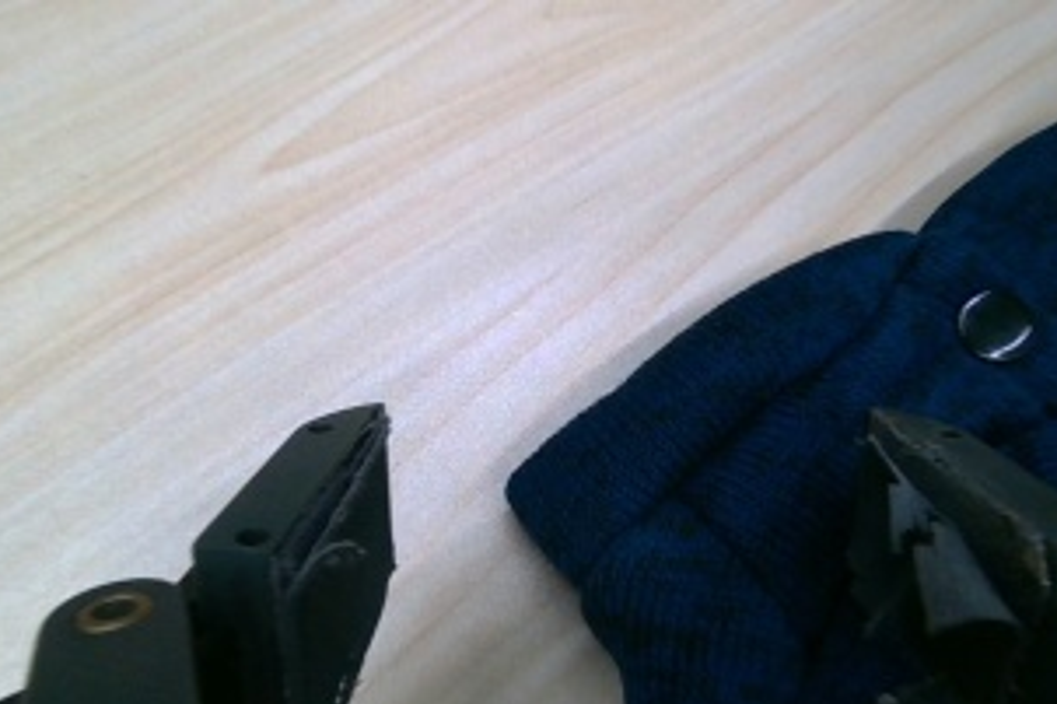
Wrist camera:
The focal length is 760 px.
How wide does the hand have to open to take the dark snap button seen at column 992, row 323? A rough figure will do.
0.01 metres
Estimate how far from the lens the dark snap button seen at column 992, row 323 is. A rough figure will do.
0.11 metres
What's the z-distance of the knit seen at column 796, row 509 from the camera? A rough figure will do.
0.09 metres
